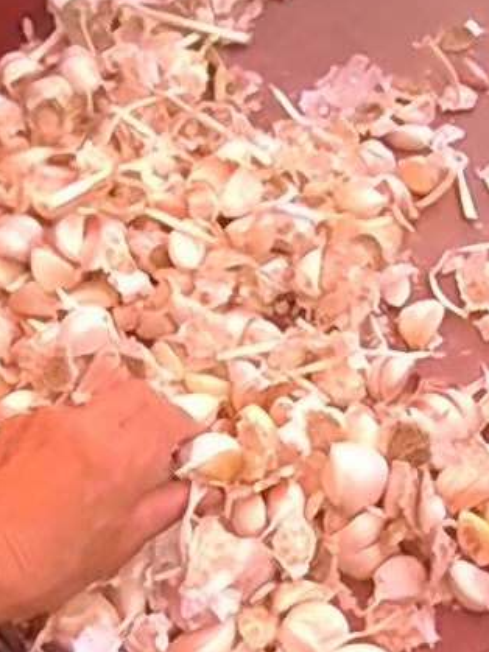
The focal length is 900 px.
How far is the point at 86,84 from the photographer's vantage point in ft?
1.877

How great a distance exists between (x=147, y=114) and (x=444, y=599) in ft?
1.055

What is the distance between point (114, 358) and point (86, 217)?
8.3 centimetres

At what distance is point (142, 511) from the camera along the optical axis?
38.2 cm

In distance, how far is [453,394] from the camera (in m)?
0.432

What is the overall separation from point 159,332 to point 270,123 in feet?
0.633

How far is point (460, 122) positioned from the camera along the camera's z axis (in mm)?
576

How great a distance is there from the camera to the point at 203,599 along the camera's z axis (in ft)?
1.234

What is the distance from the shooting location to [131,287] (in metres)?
0.467

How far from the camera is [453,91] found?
1.941 feet

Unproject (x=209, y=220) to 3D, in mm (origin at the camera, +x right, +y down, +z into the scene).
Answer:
(-17, -53, 475)

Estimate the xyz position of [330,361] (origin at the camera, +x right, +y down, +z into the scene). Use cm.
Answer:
(4.4, 1.9, 45.5)

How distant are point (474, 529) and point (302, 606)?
8.3 centimetres

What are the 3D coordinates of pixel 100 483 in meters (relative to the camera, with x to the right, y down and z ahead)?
(-0.056, 0.062, 0.352)

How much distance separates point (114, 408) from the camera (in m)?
0.381

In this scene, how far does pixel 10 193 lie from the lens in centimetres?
49.6
